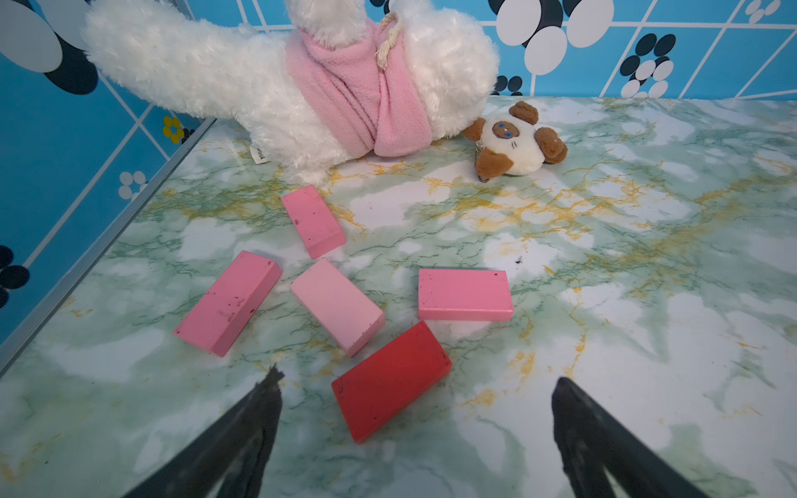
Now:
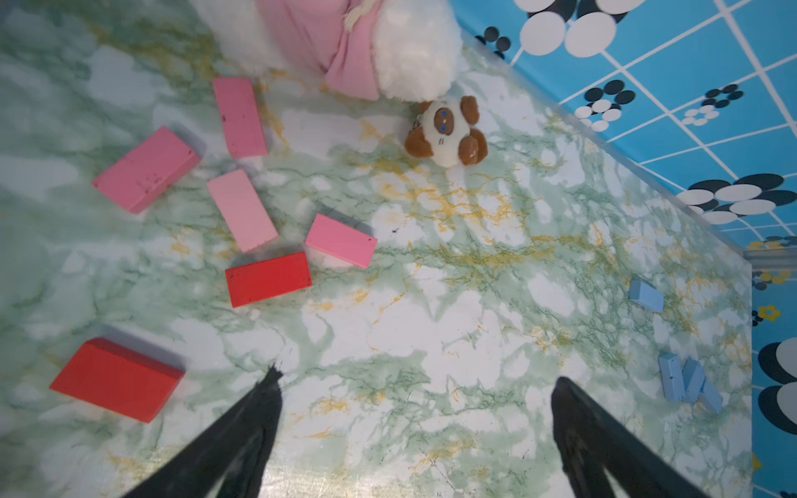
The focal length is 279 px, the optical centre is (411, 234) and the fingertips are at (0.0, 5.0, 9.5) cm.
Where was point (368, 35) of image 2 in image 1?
[403, 62]
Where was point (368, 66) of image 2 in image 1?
[412, 92]
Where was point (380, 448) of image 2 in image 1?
out of view
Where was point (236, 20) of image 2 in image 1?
[289, 120]
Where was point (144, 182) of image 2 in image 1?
[226, 310]
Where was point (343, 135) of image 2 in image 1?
[412, 197]
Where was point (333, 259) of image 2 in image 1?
[462, 323]
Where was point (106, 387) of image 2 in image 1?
out of view
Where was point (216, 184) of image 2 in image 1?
[301, 282]
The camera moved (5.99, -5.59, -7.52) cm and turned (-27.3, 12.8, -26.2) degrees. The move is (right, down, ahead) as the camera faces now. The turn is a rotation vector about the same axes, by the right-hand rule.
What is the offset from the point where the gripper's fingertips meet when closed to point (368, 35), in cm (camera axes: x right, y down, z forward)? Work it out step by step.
Match in image 1: (403, 62)
Lens distortion: small
With the camera's turn undone = (403, 62) rotated by (27.3, -12.8, 26.2) degrees = (485, -211)
Parallax in y = -211 - 35 = -246 px
Pixels from centre = -211 - 234 = -445 px
Depth = (focal length * move down - pixels from centre * move ahead) / parallax = (279 * (-5.59) - (-445) * (-7.52)) / (-246) = (-1559.61 - 3346.4) / (-246) = -4906.01 / (-246) = 19.9 cm
Right of the camera ≈ -3.1 cm
Down from the camera ≈ -13.3 cm
From the fingertips = (right, down, depth) - fingertips = (-3.1, -13.3, 19.9) - (0.0, 5.0, 9.5) = (-3.1, -18.3, 10.4) cm
Between the fingers? no
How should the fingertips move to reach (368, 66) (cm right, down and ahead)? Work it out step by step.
Match in image 1: (412, 92)
Lens distortion: small
With the camera's turn undone = (412, 92) rotated by (27.3, -12.8, 26.2) degrees = (470, -136)
Parallax in y = -136 - 66 = -202 px
Pixels from centre = -136 - 234 = -370 px
Depth = (focal length * move down - pixels from centre * move ahead) / parallax = (279 * (-5.59) - (-370) * (-7.52)) / (-202) = (-1559.61 - 2782.4) / (-202) = -4342.01 / (-202) = 21.5 cm
Right of the camera ≈ -3.4 cm
Down from the camera ≈ -12.2 cm
From the fingertips = (right, down, depth) - fingertips = (-3.4, -12.2, 21.5) - (0.0, 5.0, 9.5) = (-3.4, -17.2, 12.0) cm
Between the fingers? no
